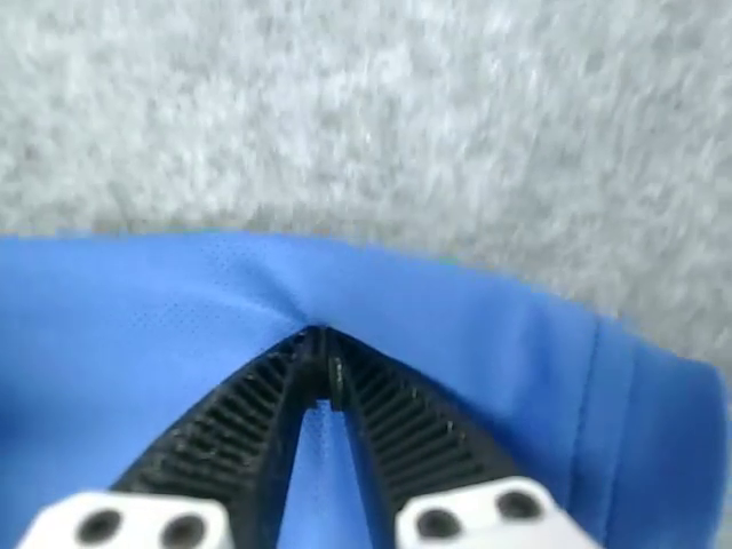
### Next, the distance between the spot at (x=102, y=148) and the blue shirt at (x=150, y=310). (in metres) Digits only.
0.042

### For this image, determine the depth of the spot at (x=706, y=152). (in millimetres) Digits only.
119

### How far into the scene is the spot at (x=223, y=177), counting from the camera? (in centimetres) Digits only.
12.9

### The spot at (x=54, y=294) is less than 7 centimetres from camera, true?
no

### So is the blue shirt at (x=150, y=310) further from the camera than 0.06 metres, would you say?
yes

